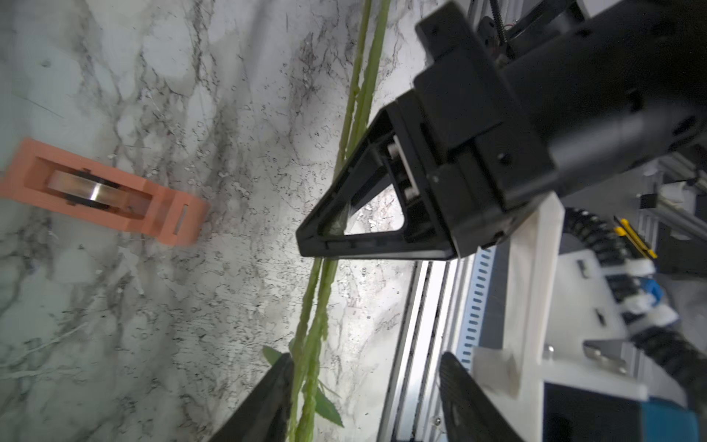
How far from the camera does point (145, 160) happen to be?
0.24 m

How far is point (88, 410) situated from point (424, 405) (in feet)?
1.20

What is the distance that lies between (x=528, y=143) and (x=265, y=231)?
262mm

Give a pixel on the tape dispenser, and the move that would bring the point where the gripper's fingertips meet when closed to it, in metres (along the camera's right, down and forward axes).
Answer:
(102,195), offset (-0.197, -0.072, 0.092)

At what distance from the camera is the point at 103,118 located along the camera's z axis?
234 mm

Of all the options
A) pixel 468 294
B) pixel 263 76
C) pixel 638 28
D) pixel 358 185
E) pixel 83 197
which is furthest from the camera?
pixel 468 294

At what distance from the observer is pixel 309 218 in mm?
123

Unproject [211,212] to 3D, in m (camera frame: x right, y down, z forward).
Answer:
(-0.160, -0.013, 0.262)

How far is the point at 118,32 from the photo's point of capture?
239 mm

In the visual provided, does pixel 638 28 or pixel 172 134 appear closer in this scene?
pixel 638 28

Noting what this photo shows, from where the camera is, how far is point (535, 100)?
3.20 inches

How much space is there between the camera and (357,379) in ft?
1.03

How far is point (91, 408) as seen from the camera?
224mm

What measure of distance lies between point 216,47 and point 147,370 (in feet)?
1.04

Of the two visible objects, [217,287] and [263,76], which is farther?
[263,76]

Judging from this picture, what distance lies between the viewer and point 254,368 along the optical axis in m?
0.27

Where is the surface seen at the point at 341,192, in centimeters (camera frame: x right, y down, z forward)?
(-0.9, -1.5, 12.0)

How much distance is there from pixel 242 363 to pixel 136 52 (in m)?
0.32
